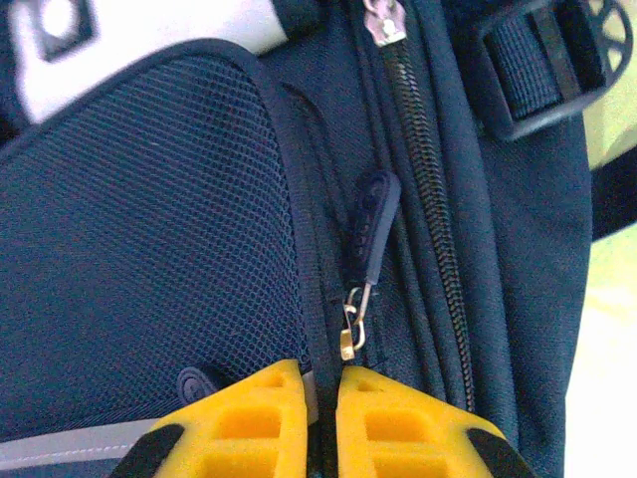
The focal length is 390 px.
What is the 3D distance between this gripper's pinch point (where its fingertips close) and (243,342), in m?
0.025

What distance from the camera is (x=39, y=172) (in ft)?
0.432

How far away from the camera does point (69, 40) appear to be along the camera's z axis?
139mm

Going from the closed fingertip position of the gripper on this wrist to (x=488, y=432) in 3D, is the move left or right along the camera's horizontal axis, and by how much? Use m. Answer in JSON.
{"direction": "right", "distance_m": 0.026}

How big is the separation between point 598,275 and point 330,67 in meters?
0.118

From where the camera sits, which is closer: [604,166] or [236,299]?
[236,299]

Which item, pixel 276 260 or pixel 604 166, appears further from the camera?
pixel 604 166

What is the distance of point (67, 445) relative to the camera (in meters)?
0.125

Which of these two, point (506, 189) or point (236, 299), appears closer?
point (236, 299)

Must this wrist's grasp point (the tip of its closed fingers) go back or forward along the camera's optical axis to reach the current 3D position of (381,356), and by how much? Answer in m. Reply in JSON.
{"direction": "forward", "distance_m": 0.020}

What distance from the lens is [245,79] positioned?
104 millimetres

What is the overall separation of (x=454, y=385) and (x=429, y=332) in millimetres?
18

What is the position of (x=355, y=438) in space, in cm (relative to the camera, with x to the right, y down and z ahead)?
(0.6, 3.1, 6.0)

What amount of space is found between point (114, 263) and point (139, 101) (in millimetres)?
52

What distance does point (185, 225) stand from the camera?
116mm

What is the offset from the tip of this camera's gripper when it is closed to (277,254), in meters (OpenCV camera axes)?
(-0.012, -0.026, 0.005)

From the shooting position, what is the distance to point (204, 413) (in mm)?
67

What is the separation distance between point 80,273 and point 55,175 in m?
0.034

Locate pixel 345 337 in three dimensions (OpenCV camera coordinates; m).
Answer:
(0.007, 0.024, 0.094)

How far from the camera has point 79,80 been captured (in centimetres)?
13.9

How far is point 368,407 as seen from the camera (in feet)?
0.230

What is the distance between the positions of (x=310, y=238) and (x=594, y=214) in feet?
0.351

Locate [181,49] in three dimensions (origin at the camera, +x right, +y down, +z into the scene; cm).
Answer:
(-3.9, -5.5, 11.2)

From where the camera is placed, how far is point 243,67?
0.104m

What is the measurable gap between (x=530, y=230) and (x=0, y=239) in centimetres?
18.6
